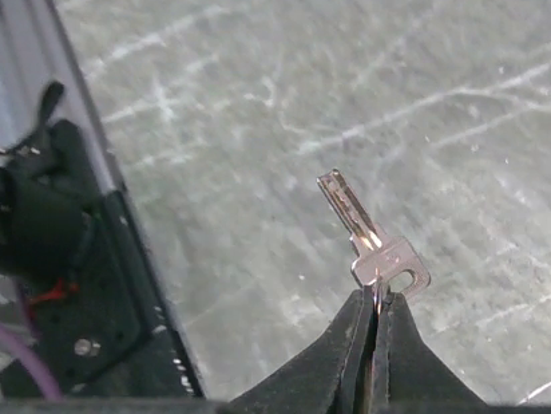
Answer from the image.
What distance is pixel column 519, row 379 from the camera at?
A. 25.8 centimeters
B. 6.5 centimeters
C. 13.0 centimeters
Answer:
A
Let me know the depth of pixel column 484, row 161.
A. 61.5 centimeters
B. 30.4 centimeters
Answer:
B
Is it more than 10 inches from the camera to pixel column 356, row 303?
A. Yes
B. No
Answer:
B
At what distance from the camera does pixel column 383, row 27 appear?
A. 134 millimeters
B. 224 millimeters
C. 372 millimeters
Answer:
C
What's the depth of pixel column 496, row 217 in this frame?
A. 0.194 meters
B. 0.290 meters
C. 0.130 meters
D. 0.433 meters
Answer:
B
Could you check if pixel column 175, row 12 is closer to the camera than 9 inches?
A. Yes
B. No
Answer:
B
